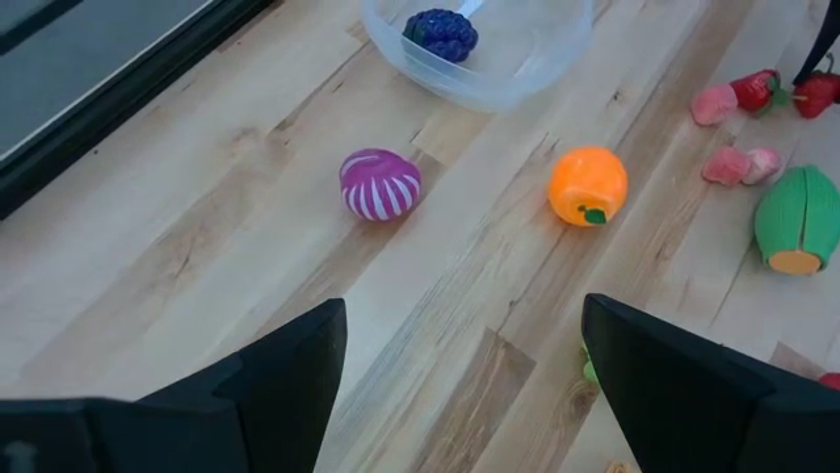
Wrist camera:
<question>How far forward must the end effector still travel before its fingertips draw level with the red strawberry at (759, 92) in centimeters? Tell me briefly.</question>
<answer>Roughly 27 cm ahead of the tips.</answer>
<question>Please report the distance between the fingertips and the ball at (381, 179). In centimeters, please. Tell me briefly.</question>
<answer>About 18 cm from the ball at (381, 179).</answer>
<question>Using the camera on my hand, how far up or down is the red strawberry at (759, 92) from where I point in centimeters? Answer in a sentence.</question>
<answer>That's 5 cm up, gripper frame.</answer>
